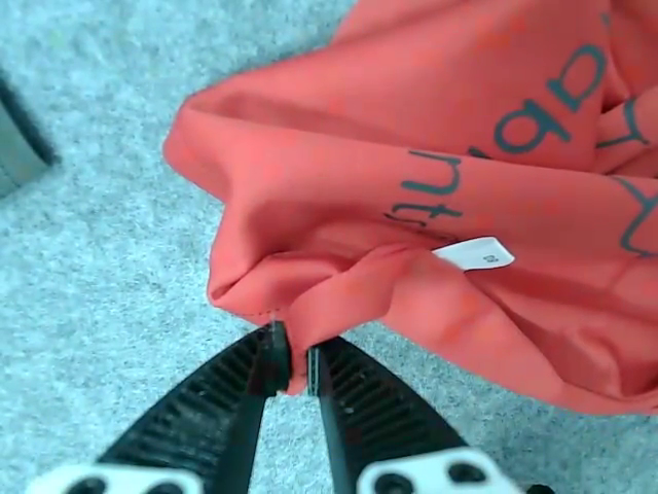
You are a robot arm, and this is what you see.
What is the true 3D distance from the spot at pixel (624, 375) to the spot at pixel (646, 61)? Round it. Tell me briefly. I get 3 inches.
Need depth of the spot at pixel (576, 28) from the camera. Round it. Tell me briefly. Roughly 4 inches from the viewpoint.
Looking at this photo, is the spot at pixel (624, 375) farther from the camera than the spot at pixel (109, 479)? Yes.
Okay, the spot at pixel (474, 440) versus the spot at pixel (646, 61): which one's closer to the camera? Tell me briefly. The spot at pixel (646, 61) is closer to the camera.
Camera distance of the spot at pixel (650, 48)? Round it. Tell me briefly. The camera is 5 inches from the spot at pixel (650, 48).
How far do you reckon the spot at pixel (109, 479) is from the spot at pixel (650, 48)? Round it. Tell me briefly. Roughly 6 inches in a straight line.
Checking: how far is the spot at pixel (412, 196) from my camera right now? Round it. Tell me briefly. The depth is 5 inches.
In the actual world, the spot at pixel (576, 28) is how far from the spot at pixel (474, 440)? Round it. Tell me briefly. Estimated: 6 inches.
